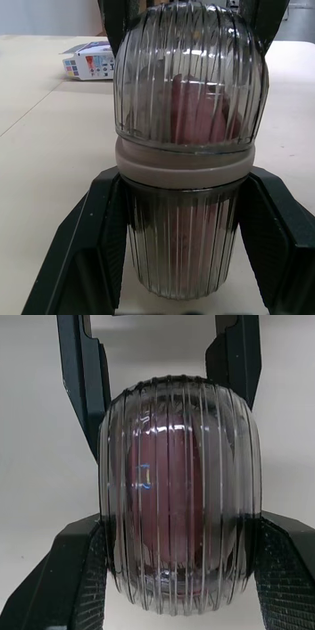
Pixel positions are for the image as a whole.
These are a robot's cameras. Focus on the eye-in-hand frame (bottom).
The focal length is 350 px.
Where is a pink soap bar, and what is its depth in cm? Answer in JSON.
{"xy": [165, 497], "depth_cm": 8.1}
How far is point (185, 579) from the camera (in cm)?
8.6
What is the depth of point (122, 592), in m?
0.094
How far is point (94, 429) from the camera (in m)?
0.111
